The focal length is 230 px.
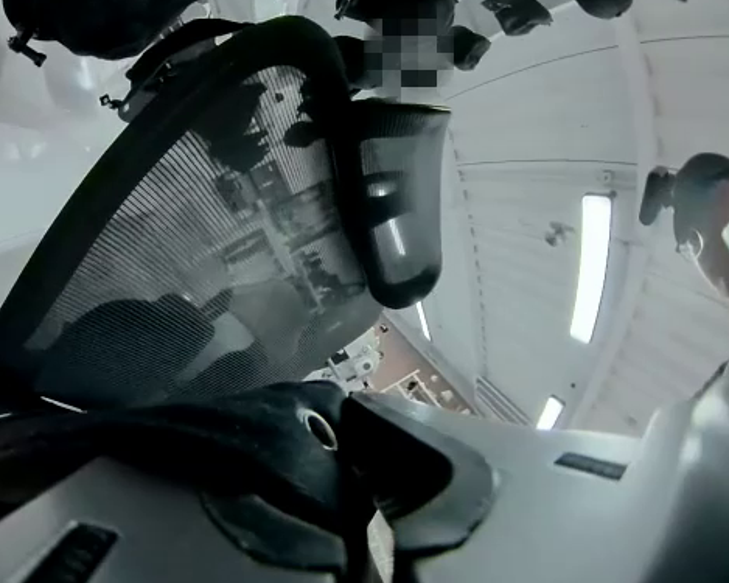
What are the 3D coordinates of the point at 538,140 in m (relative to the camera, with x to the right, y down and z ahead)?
(1.460, -1.203, 1.502)

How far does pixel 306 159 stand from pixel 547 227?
199.5 centimetres

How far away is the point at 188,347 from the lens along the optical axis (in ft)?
0.77

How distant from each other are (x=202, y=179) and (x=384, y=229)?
248 mm

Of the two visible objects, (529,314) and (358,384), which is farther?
(358,384)

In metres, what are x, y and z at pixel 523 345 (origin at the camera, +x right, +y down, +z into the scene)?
(2.194, 0.764, 2.953)

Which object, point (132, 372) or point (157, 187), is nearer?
point (157, 187)

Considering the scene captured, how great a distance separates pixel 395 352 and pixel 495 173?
456.7 centimetres

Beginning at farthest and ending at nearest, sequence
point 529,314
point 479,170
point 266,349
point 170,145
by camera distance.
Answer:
point 529,314, point 479,170, point 266,349, point 170,145

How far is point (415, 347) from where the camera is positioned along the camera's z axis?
18.819 feet

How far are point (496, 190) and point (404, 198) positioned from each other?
2504 mm

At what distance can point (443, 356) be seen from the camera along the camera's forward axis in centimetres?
536.4

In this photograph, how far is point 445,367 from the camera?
5.12 meters

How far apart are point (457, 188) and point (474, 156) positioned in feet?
1.52

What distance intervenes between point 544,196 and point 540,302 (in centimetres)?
120.1

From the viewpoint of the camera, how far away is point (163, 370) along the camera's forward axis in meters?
0.22

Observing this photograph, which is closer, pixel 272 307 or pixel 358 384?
pixel 272 307

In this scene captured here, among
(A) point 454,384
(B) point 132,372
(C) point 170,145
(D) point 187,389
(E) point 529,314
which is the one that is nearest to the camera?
(C) point 170,145

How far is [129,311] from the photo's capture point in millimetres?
162

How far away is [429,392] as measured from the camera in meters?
4.73

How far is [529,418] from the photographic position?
10.980 feet

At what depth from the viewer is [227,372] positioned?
304 millimetres

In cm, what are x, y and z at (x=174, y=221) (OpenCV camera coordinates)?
(-16.3, -5.9, 16.0)
